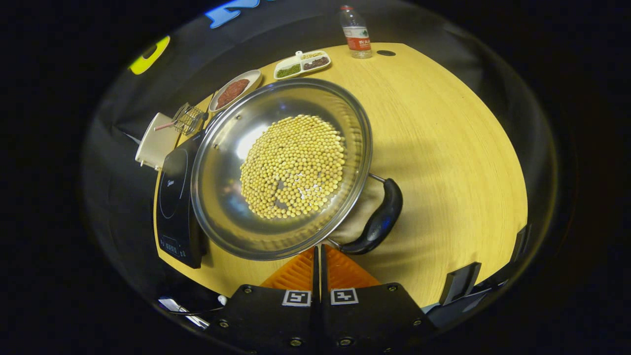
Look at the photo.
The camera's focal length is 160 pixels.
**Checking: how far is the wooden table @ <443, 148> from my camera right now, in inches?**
7.2 inches.

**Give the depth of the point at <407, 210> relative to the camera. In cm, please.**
18.1 centimetres.

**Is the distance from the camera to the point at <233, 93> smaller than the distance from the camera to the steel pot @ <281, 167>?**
No.

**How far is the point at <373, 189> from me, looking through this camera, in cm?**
20.1 centimetres.

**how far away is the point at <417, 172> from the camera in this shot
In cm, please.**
19.1 centimetres.

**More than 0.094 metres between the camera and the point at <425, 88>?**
Yes.

